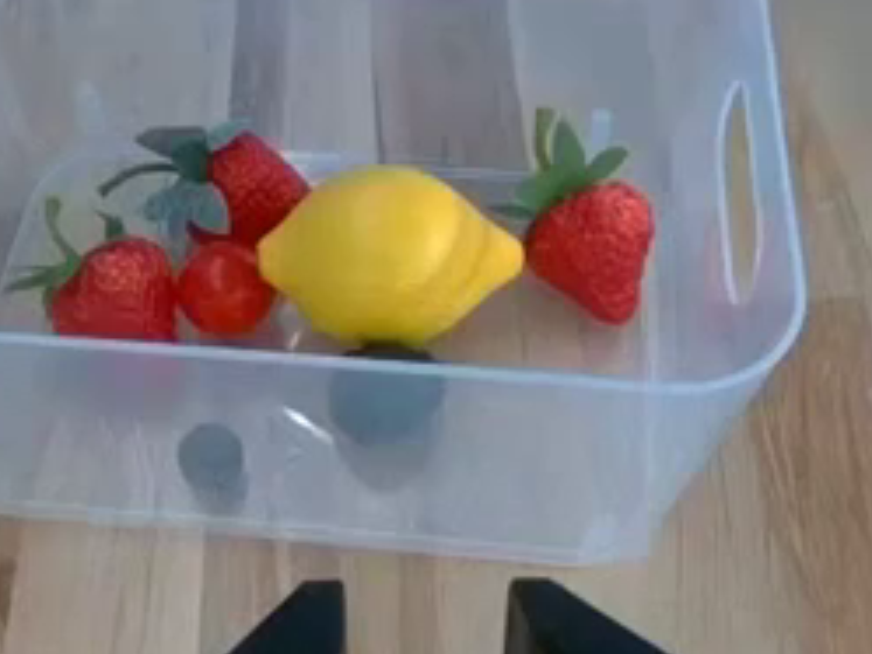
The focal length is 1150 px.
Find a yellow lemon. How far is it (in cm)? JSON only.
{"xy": [390, 250], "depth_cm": 26.7}
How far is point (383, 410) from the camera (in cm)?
21.3
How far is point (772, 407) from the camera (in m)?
0.28
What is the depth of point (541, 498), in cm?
24.1
